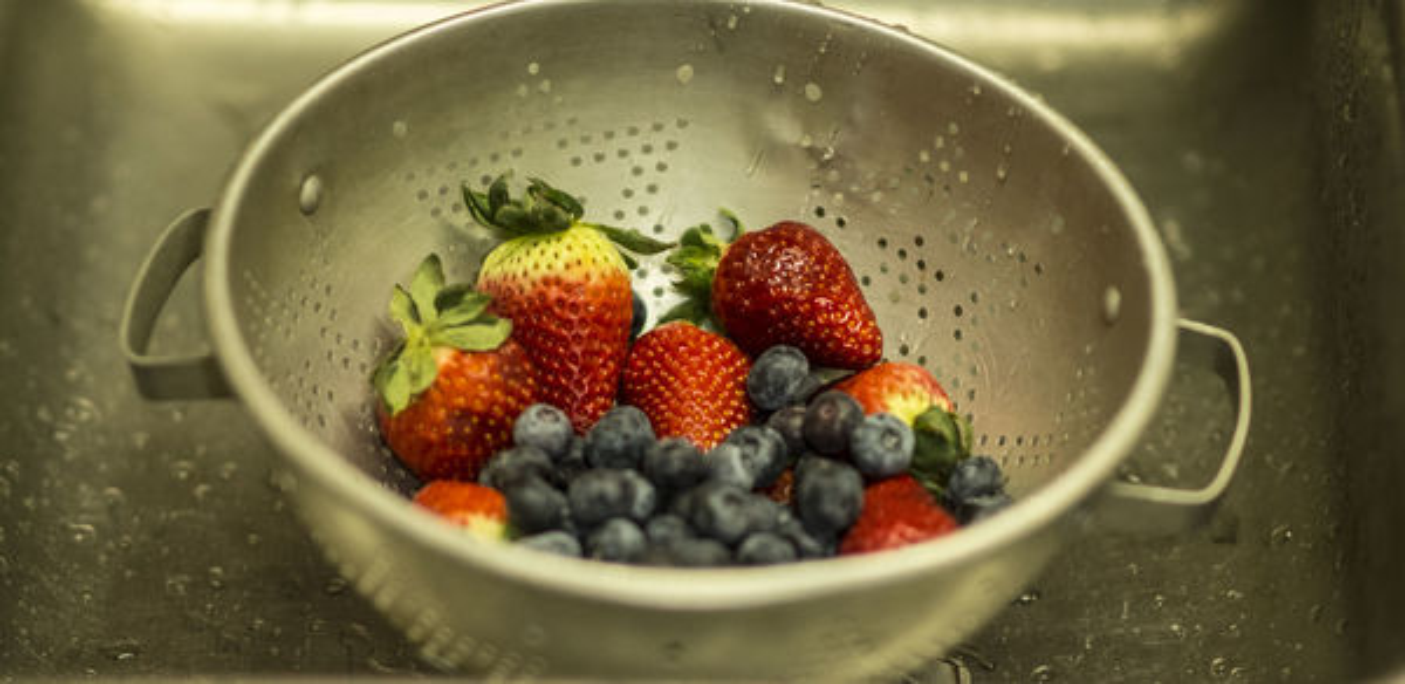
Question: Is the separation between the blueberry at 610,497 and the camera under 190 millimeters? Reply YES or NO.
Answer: NO.

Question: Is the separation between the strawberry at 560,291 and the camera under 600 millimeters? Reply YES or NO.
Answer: YES.

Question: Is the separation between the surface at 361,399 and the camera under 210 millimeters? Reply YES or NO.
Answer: NO.

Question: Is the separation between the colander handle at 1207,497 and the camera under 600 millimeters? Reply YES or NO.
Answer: YES.

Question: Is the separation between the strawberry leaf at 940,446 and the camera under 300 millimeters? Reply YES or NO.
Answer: NO.

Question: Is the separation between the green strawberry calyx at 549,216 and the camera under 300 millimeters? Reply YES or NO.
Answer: NO.

